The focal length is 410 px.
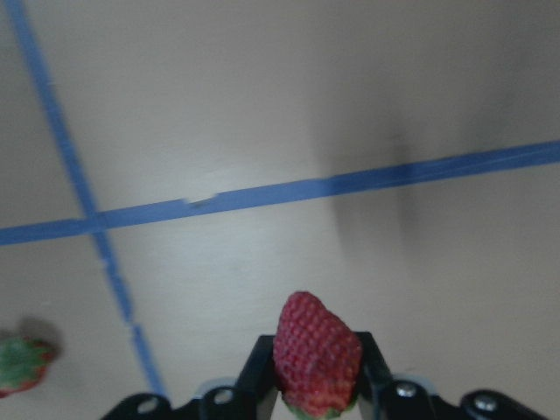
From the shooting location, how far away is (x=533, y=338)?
8.08 inches

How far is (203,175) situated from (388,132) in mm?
90

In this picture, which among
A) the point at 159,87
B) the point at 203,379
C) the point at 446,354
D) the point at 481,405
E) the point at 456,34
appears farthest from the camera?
the point at 203,379

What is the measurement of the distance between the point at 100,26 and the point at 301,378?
0.17m

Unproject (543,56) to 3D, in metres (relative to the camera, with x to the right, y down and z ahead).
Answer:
(0.108, -0.064, 0.165)

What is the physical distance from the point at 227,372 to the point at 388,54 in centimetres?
19.0

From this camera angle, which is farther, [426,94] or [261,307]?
[261,307]

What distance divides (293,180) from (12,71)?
147 mm

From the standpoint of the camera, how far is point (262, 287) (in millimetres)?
217

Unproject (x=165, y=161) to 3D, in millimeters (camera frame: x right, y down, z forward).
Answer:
(-57, -25, 202)

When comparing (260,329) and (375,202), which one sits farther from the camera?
(260,329)

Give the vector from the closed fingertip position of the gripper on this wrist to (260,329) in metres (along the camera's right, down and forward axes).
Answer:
(-0.024, 0.008, 0.065)

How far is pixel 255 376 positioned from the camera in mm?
123

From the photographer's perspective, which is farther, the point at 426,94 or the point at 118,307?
the point at 118,307

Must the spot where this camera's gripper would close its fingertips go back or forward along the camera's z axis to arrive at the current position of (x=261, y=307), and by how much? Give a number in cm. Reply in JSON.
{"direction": "forward", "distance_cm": 6.1}

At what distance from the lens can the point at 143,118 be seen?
7.72 inches

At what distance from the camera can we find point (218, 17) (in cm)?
17.7

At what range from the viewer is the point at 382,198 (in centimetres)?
19.3

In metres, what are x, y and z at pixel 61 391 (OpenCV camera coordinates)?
(-0.142, 0.117, 0.261)

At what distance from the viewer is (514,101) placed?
0.17 meters

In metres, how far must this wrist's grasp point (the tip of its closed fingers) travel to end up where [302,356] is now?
0.04

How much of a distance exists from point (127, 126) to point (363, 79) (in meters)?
0.11

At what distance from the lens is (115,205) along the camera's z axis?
21.3 cm

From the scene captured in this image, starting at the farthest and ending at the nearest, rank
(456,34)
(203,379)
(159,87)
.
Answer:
(203,379) → (159,87) → (456,34)

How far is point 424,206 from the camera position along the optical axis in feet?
0.63

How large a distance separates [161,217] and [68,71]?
82 millimetres

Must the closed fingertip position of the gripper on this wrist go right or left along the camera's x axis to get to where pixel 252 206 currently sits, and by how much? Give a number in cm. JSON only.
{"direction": "left", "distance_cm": 2.7}
